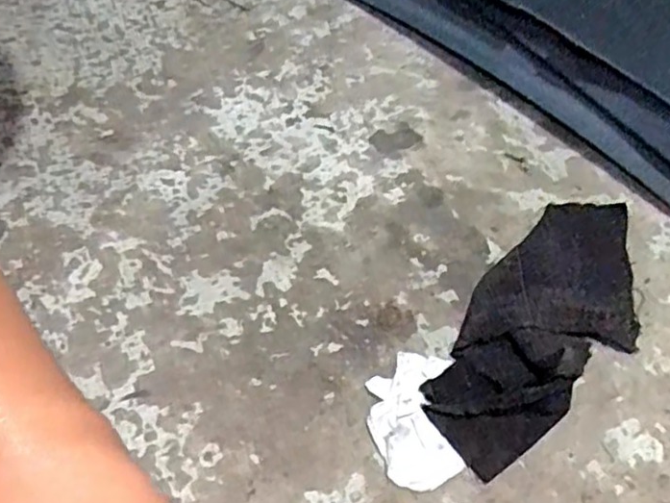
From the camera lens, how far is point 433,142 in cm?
73.4

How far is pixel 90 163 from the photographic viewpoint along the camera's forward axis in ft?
2.298

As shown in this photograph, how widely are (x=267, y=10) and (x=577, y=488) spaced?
710 millimetres

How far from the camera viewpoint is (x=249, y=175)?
2.306 ft

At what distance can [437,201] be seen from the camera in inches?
26.87

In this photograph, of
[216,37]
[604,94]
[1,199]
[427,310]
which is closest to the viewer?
[427,310]

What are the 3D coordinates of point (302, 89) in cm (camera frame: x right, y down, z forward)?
(-4.0, -19.6, 78.4)

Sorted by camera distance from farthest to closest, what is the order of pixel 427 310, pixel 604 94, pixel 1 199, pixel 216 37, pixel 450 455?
pixel 216 37, pixel 604 94, pixel 1 199, pixel 427 310, pixel 450 455

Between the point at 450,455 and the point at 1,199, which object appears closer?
the point at 450,455

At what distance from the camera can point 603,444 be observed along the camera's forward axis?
0.524 metres

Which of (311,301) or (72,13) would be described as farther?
(72,13)

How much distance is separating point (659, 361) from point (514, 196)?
0.216 meters

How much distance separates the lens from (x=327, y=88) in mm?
789

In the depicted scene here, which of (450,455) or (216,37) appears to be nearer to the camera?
(450,455)

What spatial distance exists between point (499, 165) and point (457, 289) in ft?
0.583

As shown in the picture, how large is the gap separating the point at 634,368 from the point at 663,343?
41 mm

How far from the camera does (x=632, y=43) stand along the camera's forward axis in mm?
700

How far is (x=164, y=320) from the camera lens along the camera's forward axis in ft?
1.918

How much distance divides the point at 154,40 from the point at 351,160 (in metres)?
0.339

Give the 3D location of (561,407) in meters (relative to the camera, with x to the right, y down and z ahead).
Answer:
(0.183, 0.125, 0.518)

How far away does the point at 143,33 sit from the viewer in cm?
85.8

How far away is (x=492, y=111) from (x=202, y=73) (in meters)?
0.358

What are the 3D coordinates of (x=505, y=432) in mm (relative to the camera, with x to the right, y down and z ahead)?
(137, 145, 518)
